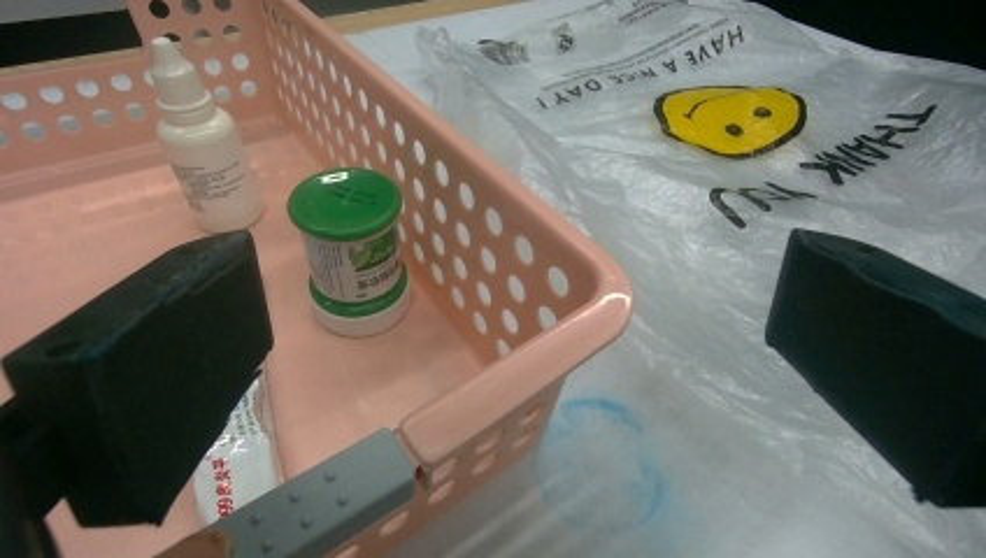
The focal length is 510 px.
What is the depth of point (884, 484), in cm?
17.6
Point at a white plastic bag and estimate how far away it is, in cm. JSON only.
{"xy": [703, 461], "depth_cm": 17.8}
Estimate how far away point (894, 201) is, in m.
0.297
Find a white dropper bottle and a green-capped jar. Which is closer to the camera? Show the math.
White dropper bottle: at (196, 126), depth ≈ 20.7 cm
Green-capped jar: at (343, 203), depth ≈ 17.7 cm
Comparison: 17.7 < 20.7
Closer to the camera: green-capped jar
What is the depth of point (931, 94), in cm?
38.3
